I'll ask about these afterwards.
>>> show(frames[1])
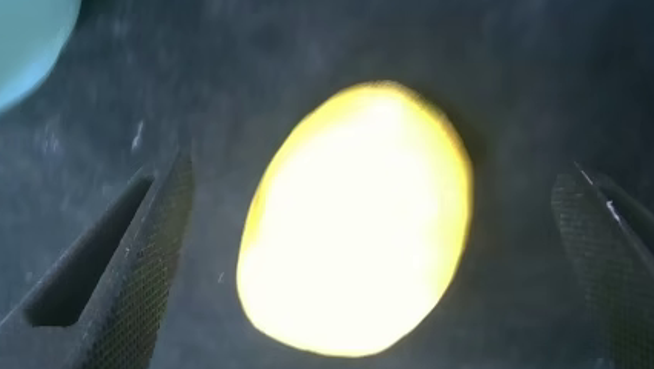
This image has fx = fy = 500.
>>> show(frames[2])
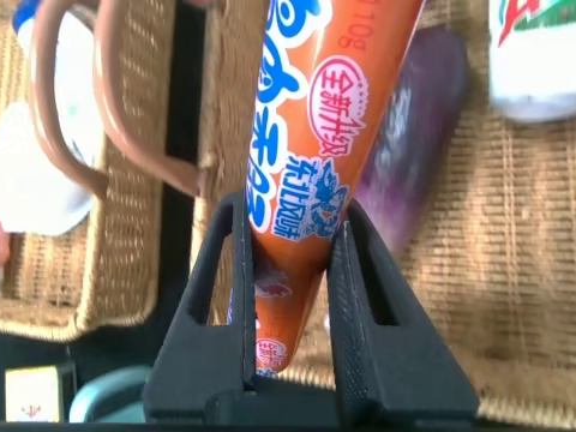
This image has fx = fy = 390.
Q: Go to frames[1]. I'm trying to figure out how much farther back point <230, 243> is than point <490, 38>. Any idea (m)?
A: Approx. 0.040 metres.
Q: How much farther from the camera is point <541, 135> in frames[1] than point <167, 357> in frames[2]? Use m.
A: 0.077 metres.
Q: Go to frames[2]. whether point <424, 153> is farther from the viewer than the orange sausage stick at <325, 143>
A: Yep.
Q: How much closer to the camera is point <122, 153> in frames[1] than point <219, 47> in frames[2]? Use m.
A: 0.052 metres.
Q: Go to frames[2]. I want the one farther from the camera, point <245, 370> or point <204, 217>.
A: Point <204, 217>.
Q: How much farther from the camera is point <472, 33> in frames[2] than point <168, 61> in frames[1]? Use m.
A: 0.086 metres.
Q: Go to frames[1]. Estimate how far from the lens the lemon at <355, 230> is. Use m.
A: Approx. 0.125 metres.
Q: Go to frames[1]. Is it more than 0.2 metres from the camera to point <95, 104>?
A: Nope.
